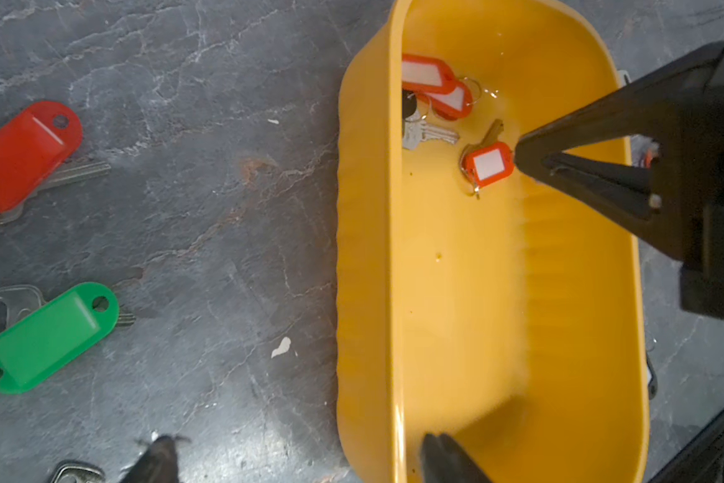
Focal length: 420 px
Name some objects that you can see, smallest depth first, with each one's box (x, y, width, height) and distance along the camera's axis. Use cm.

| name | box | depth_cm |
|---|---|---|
| red key tag | [401, 53, 59, 41] | 24.3 |
| silver metal key | [402, 108, 58, 42] | 24.5 |
| red key tag | [421, 82, 52, 39] | 25.3 |
| red key tag | [462, 142, 53, 46] | 26.3 |

